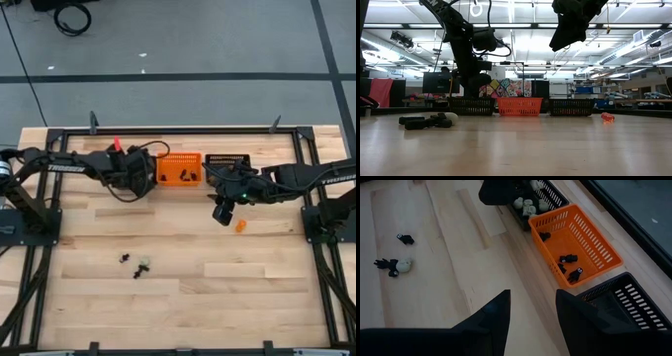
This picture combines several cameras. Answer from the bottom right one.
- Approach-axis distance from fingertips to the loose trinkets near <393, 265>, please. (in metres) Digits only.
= 0.198
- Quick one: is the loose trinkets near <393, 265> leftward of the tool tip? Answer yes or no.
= yes
